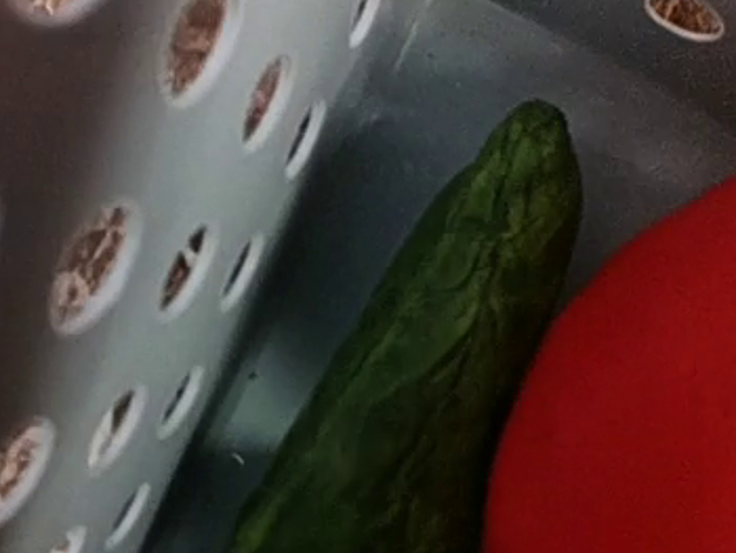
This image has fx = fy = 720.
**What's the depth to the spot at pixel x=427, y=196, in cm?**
9.4

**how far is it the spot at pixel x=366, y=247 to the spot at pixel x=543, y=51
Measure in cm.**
3.6

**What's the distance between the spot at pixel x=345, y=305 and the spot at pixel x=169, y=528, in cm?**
4.0

